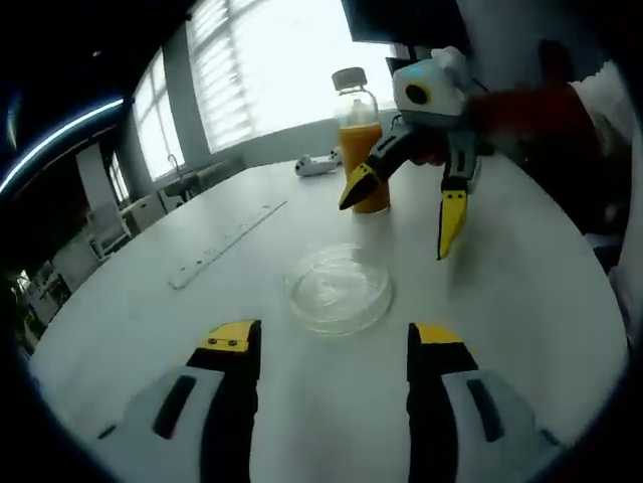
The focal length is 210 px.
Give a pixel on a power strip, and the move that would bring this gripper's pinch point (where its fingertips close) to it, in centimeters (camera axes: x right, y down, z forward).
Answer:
(226,242), offset (-17.9, -3.2, 22.2)

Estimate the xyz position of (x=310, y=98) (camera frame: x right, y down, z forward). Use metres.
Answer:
(-0.112, -0.837, 1.147)

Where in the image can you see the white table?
[523, 301]

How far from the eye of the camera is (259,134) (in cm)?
142.3

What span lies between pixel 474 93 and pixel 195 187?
170.9 centimetres

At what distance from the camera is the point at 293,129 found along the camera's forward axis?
1.295 metres

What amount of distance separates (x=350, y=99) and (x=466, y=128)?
6.20 inches

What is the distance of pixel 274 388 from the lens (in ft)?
0.399

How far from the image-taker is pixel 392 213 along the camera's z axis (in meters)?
0.314

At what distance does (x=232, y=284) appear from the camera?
241 mm

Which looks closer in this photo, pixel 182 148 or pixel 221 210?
pixel 221 210

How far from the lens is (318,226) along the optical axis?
1.067 ft

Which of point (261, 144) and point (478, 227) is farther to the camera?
point (261, 144)

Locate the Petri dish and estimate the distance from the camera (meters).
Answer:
(338,291), 0.202 meters

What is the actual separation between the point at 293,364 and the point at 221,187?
0.847m

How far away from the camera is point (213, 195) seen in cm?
72.1

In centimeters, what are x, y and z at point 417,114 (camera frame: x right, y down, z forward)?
(9.2, -12.1, 18.2)

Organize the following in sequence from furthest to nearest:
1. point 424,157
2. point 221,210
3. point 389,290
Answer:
point 221,210
point 424,157
point 389,290

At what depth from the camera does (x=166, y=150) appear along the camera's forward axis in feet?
6.890

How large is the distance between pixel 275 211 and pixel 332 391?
356 mm
